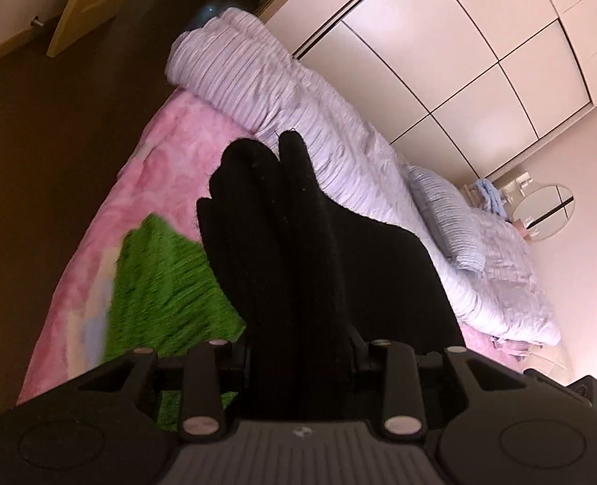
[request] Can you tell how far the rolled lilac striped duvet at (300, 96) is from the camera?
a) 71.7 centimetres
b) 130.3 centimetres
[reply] a
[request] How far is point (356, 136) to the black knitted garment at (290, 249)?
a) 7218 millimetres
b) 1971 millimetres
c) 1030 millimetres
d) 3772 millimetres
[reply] c
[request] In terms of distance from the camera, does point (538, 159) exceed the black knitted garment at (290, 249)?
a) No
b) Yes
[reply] b
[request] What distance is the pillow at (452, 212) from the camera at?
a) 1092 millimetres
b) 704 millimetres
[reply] a
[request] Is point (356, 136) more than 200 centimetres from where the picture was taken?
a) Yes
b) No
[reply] b
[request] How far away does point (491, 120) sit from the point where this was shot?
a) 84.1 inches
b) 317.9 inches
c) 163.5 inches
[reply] a
